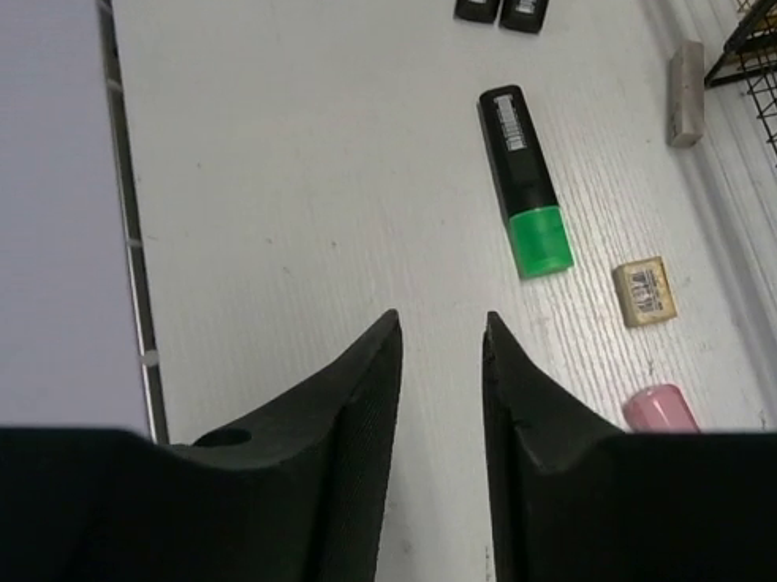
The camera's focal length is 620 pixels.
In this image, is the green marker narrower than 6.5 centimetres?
yes

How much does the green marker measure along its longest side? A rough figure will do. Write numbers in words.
ten centimetres

